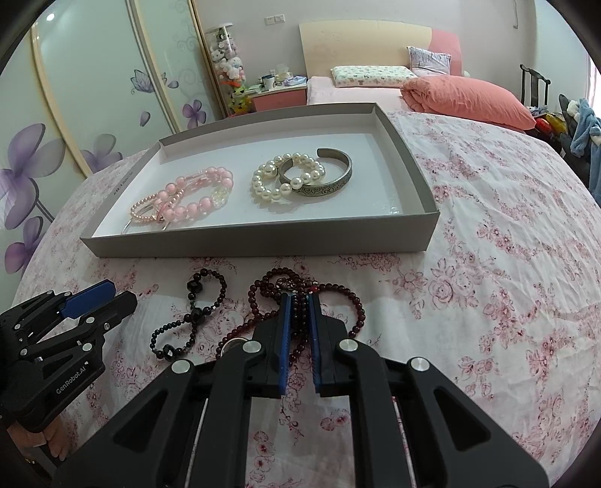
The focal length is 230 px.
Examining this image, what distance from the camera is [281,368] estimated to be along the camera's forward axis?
7.1cm

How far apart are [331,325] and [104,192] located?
448 millimetres

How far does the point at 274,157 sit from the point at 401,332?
0.209 meters

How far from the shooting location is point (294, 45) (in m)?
1.470

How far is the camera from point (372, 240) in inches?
5.16

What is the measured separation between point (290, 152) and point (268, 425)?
24.3 cm

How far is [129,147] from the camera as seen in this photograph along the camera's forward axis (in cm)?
94.1

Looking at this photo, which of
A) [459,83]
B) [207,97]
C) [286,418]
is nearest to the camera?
[286,418]

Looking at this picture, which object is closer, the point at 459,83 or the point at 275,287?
the point at 275,287

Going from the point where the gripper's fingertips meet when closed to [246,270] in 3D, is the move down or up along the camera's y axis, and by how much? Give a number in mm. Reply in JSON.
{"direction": "up", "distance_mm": 19}

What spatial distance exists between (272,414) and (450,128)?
1.237 feet

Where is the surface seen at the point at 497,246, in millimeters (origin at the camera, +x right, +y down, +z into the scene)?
(148, 2, 127)

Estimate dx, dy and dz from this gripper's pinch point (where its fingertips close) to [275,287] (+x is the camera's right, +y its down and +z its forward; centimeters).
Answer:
(-1.6, -1.0, 0.8)

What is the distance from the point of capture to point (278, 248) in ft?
0.474

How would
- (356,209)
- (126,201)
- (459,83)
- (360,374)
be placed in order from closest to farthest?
(360,374) → (356,209) → (126,201) → (459,83)

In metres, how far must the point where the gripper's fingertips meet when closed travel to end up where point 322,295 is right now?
0.014

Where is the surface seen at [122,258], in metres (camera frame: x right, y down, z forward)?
(-0.178, 0.014, 0.182)

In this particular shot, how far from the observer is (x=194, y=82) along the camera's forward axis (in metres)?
1.417

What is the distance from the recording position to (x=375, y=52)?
54.78 inches

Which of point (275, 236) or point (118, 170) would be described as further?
point (118, 170)

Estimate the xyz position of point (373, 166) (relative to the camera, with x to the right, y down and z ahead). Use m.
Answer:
(0.070, -0.073, 0.203)

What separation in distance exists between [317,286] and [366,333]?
0.131 ft

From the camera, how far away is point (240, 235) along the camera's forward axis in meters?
0.135

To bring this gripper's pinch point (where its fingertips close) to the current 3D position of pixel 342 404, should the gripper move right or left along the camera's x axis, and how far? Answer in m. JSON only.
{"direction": "right", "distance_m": 0.019}

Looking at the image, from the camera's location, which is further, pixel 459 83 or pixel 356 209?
pixel 459 83

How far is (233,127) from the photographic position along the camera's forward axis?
0.915 ft

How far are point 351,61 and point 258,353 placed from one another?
218.5 centimetres
